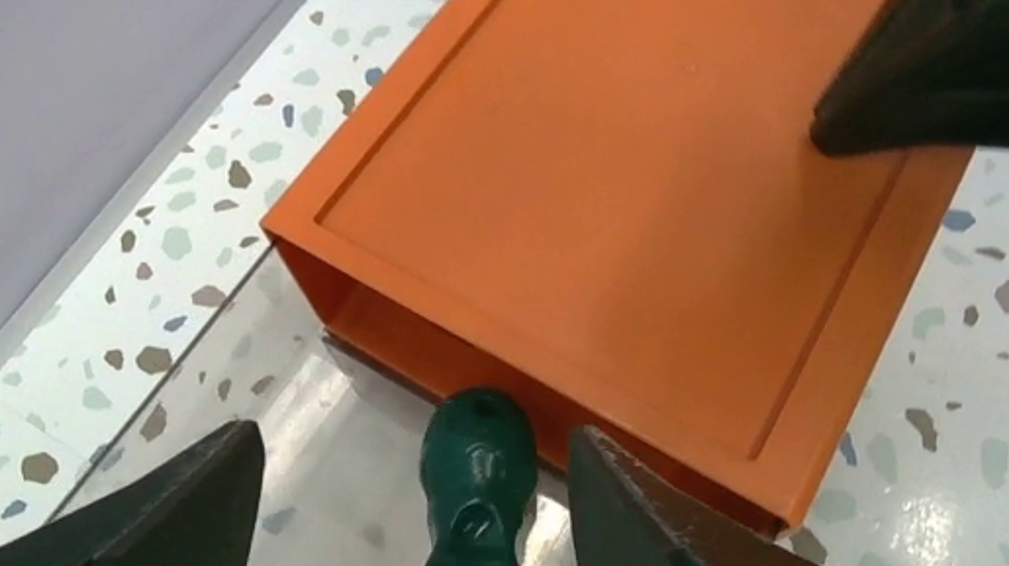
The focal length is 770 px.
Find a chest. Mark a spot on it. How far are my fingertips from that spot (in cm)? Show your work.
Where the fingertips would meet: pixel (412, 442), depth ≈ 14.8 cm
Chest: pixel (639, 173), depth ≈ 21.9 cm
Forward = object depth - fingertip depth = 21.9 - 14.8 = 7.1 cm
Right of the fingertips ≈ 6.1 cm
Down from the fingertips ≈ -6.5 cm
Total distance = sqrt(forward^2 + right^2 + down^2) = sqrt(7.1^2 + 6.1^2 + (-6.5)^2) = 11.4 cm
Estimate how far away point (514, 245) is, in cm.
21.2
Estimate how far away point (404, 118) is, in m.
0.235
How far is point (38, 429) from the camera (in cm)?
36.3
